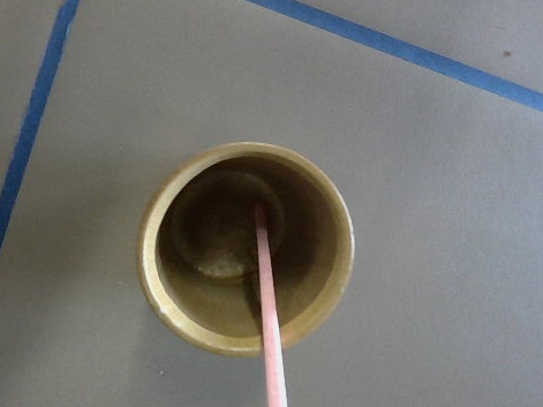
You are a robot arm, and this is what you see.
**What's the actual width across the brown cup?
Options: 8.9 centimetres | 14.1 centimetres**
8.9 centimetres

